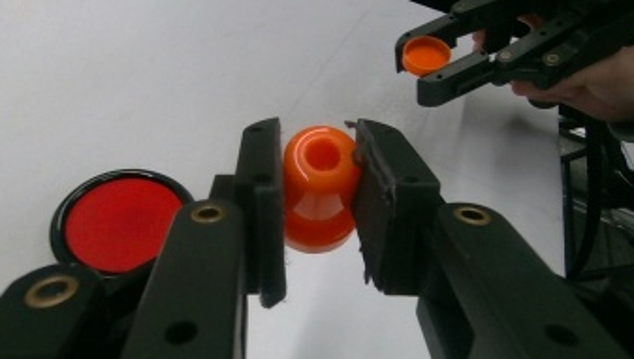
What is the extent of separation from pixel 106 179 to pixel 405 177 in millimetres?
176

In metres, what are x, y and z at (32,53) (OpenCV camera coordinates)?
(-0.198, -0.088, 0.274)

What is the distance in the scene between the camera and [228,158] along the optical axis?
25.1 centimetres

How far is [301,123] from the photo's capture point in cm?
28.9

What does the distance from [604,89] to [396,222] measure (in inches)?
9.89

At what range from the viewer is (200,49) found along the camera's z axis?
32.1 centimetres

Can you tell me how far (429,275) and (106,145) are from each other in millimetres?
218

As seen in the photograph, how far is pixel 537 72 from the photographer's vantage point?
23.1 centimetres

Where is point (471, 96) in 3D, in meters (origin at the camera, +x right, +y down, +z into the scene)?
(0.132, -0.071, 0.362)

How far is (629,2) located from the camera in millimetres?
226

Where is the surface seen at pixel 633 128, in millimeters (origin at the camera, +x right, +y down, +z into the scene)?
(224, -36, 305)

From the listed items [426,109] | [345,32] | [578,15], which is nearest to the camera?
[578,15]

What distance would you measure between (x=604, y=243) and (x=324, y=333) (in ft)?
4.407

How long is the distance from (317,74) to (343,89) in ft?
0.083

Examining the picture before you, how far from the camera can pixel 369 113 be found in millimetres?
314

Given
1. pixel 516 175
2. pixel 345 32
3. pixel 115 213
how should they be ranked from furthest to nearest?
1. pixel 345 32
2. pixel 516 175
3. pixel 115 213

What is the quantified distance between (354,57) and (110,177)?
23.6 cm

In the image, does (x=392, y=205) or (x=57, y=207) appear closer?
(x=392, y=205)

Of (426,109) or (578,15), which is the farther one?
(426,109)

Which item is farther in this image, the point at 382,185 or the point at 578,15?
the point at 578,15

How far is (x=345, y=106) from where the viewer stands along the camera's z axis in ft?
1.028

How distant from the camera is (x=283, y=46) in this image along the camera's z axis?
1.150ft

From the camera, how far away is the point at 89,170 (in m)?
0.221
